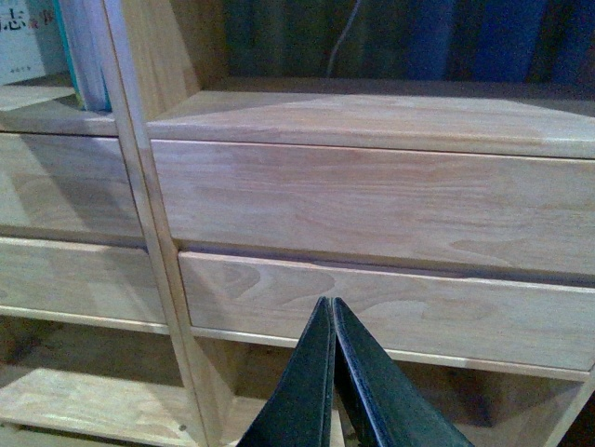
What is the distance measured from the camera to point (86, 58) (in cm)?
39.7

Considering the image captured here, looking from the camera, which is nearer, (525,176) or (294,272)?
(525,176)

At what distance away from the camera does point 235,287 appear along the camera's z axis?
0.51m

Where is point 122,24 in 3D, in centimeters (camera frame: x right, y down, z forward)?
(-16.7, -19.3, 34.8)

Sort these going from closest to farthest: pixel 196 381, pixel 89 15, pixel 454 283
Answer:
pixel 89 15
pixel 454 283
pixel 196 381

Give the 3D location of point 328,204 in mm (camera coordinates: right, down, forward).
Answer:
(34, -26, 411)

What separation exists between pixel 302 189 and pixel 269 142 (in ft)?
0.20

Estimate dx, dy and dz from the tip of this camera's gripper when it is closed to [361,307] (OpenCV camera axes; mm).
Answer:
(76, 83, 390)

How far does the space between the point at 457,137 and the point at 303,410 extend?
35.3cm

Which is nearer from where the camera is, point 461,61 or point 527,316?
point 527,316

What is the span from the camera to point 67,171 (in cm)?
44.5

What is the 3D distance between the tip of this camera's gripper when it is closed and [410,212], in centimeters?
32.4

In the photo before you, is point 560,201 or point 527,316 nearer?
point 560,201

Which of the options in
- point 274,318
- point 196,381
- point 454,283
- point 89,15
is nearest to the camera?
point 89,15

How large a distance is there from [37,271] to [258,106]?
1.363 ft

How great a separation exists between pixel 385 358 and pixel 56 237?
570 mm

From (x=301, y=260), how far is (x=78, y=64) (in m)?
0.34

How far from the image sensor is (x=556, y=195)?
0.37 metres

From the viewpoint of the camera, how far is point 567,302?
1.424ft

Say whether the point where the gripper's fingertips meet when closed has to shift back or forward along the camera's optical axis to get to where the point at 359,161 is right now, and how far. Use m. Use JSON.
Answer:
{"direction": "forward", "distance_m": 0.279}

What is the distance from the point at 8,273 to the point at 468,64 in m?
0.85

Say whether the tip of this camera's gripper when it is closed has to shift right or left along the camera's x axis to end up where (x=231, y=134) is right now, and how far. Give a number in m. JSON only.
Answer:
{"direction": "left", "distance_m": 0.077}

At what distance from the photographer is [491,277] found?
1.451 feet

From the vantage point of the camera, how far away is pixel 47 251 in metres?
0.53

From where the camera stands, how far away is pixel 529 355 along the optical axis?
48.7 cm

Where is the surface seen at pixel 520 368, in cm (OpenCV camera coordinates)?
(30.4, 19.2, 50.0)

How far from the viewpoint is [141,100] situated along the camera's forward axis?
0.38m
